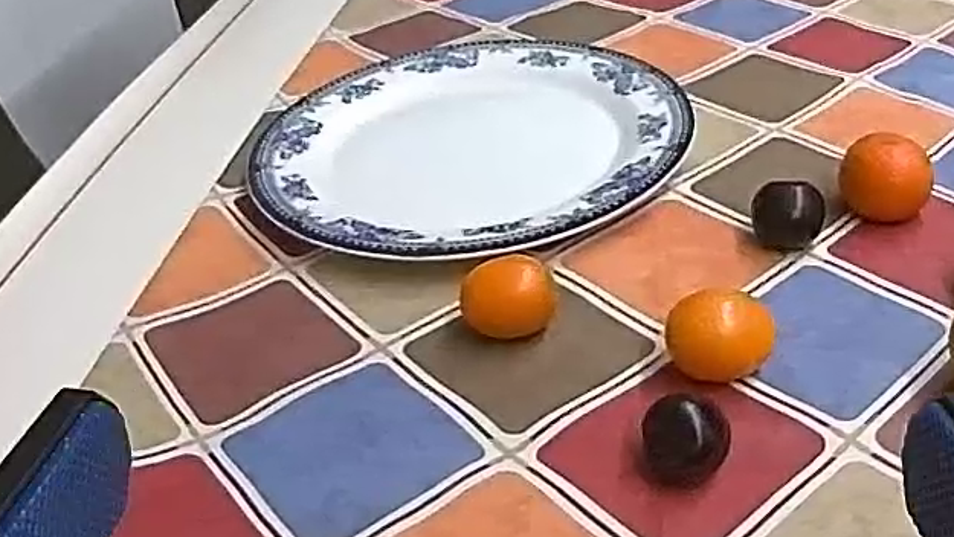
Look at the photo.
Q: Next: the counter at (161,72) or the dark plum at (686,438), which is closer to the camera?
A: the dark plum
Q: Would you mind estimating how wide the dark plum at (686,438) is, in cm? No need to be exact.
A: roughly 3 cm
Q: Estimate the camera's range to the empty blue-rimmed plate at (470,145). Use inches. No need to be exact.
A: roughly 19 in
